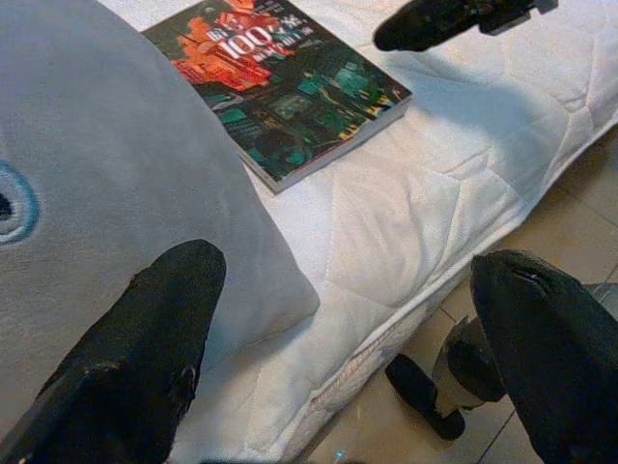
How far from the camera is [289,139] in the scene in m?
0.302

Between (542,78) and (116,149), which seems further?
(542,78)

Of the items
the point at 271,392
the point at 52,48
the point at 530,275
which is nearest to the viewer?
the point at 530,275

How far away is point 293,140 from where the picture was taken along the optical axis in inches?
11.90

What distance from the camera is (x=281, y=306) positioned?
0.214 m

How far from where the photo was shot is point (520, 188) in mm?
392

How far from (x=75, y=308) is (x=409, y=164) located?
26.9 centimetres

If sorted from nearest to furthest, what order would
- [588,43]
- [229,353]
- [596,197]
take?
[229,353], [588,43], [596,197]

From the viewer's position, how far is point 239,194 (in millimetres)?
183

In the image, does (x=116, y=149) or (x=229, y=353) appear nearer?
(x=116, y=149)

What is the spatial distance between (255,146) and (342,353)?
16.7 cm

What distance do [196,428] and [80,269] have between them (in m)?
0.143

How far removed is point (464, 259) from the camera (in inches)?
14.10

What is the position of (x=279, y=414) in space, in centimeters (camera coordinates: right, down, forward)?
(-2.3, 11.4, 24.7)

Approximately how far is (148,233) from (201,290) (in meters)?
0.053

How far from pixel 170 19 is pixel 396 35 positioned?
0.207m

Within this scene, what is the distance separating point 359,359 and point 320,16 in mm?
332

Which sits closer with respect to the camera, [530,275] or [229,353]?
[530,275]

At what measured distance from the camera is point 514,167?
0.385 meters

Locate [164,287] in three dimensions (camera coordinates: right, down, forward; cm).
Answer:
(-2.9, 1.0, 7.6)

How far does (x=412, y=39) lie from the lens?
11.60 inches

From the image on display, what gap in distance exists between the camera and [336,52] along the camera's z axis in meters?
0.350

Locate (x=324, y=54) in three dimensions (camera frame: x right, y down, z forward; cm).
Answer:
(0.8, -16.0, 34.8)
